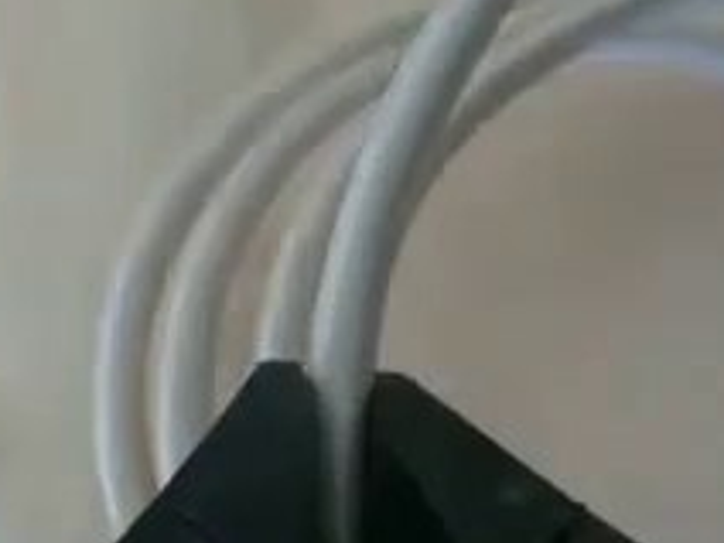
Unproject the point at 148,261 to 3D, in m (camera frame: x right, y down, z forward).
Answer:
(-0.040, -0.002, 0.203)

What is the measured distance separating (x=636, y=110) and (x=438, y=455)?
0.353ft

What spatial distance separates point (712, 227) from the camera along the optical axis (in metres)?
0.171

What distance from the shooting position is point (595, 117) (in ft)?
0.596

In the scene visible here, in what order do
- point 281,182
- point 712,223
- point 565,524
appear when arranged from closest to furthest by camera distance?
point 565,524
point 712,223
point 281,182

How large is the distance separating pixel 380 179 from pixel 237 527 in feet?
0.164

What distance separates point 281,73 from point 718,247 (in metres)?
0.082

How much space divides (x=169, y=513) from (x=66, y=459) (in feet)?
0.448

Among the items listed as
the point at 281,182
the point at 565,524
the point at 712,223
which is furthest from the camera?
the point at 281,182

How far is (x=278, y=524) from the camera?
0.074 metres

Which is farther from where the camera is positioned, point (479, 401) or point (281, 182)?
point (281, 182)

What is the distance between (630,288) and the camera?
0.566 ft

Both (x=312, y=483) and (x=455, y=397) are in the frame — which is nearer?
(x=312, y=483)

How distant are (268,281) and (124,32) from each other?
0.210ft

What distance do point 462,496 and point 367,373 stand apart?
0.028 meters

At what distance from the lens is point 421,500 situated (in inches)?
3.14

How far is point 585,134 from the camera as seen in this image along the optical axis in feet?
0.595

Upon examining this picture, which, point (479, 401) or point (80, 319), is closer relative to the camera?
point (479, 401)

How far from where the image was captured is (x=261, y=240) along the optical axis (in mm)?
204

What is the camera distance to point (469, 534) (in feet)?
0.241

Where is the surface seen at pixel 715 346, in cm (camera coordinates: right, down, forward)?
(5.0, 1.1, 16.6)

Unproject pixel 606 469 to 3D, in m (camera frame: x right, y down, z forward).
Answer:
(0.035, 0.029, 0.167)

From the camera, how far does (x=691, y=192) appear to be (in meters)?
0.173
